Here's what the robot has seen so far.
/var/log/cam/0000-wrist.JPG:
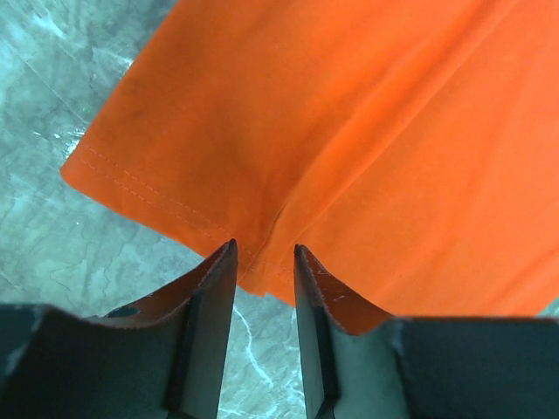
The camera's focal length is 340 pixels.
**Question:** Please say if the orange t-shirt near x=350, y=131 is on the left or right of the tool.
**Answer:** Right

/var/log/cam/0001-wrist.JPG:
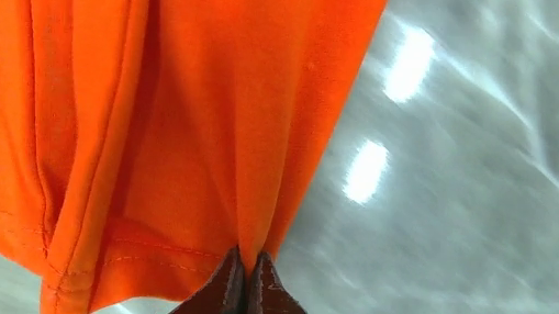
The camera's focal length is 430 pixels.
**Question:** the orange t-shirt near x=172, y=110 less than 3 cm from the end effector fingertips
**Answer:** Nope

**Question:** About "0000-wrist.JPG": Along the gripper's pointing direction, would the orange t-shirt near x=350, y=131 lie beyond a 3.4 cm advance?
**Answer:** Yep

